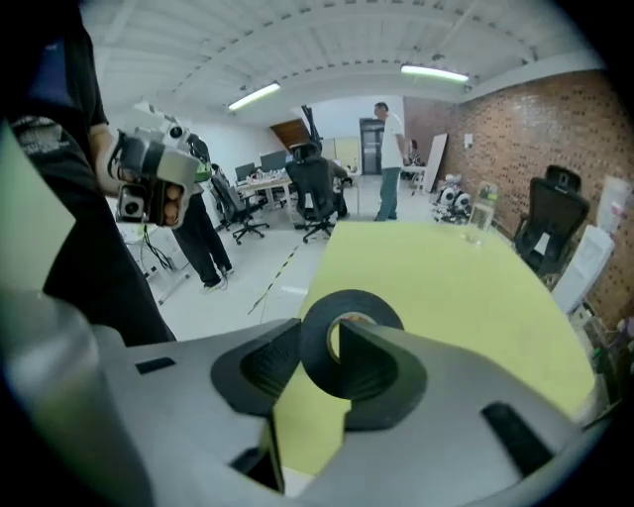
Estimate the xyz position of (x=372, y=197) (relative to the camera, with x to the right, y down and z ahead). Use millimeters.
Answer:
(1411, -1303, 3603)

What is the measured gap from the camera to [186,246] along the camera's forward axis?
4.014 ft

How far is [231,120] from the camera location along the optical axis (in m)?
2.840

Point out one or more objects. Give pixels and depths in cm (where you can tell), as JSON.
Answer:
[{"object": "yellow tablecloth", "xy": [446, 282], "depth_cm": 25.1}, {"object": "clear glass", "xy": [484, 211]}, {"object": "standing person", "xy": [391, 150], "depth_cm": 164.7}]

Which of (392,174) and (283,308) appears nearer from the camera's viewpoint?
(283,308)

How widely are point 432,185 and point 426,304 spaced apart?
498.4 cm

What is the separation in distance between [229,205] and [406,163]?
4319mm

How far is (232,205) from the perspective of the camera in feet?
6.447

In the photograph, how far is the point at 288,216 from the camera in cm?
307.6

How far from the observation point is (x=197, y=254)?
4.303 feet

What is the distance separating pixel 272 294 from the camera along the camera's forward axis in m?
1.352

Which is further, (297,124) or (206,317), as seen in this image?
(297,124)

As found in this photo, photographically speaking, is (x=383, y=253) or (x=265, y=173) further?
(x=265, y=173)

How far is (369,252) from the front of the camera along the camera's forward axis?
0.387m

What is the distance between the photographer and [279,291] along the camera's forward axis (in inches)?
53.98

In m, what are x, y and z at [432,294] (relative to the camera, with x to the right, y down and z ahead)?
(0.220, 0.089, 0.239)

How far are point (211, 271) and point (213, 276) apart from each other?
6.5 cm

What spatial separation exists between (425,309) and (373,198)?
381.1 centimetres
